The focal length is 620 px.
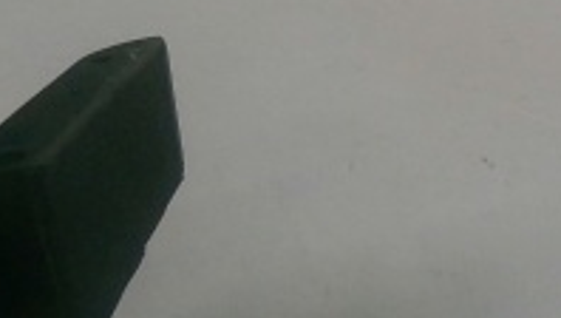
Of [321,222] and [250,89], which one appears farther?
[250,89]

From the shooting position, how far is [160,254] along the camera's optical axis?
0.536 feet

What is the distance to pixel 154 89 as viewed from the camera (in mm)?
96

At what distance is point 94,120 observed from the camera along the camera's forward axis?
0.263 feet

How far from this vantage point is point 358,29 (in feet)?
0.734

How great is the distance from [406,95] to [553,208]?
0.060 metres

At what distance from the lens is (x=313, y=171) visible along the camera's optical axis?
18.1 cm

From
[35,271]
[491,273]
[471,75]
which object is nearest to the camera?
[35,271]

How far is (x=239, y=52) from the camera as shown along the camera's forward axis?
21.3 cm

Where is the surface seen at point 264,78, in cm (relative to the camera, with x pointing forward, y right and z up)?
(20.5, -0.5, 2.7)

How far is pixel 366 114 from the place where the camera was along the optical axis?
0.644 ft

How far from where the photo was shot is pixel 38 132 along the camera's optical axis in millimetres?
77

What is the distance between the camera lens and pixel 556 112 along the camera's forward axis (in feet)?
0.656

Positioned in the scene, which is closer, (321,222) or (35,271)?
(35,271)

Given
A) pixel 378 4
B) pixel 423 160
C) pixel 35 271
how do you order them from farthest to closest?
pixel 378 4 > pixel 423 160 > pixel 35 271

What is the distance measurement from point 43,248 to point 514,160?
0.150 meters

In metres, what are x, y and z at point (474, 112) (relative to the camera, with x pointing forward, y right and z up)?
(0.198, 0.065, 0.015)

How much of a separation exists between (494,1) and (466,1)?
1.3 centimetres

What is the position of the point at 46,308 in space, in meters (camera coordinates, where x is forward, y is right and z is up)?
(0.076, -0.026, -0.017)

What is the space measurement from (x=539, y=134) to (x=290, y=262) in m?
0.095

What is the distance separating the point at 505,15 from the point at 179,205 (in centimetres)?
14.9

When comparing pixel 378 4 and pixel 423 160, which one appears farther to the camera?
pixel 378 4

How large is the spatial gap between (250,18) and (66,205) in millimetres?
161
